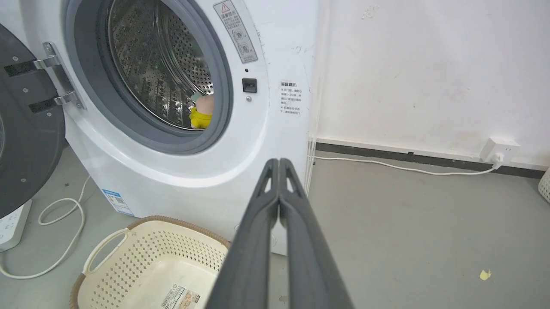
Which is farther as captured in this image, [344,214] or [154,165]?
[344,214]

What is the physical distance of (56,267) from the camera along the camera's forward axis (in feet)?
1.899

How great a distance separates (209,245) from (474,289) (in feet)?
2.224

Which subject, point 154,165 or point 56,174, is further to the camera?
point 56,174

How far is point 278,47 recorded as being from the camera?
0.266m

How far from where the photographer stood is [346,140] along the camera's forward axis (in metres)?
0.908

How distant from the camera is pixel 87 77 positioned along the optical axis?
1.344 feet

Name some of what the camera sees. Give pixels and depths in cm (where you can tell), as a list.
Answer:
- doll [202, 113]: 56.1 cm
- power strip [11, 225]
- socket [499, 150]: 73.8 cm

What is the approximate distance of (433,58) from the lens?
0.664 metres

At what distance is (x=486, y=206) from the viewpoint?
0.692m

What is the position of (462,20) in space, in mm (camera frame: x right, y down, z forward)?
(561, -388, 591)

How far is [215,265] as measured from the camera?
0.538 metres

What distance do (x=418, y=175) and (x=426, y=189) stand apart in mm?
75

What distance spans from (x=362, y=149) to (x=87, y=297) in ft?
3.172

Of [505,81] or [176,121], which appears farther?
[505,81]

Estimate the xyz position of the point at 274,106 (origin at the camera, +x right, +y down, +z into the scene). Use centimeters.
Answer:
(0.2, -6.8, 31.4)

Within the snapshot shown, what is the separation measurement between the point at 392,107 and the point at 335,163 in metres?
0.306

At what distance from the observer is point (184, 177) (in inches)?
19.72
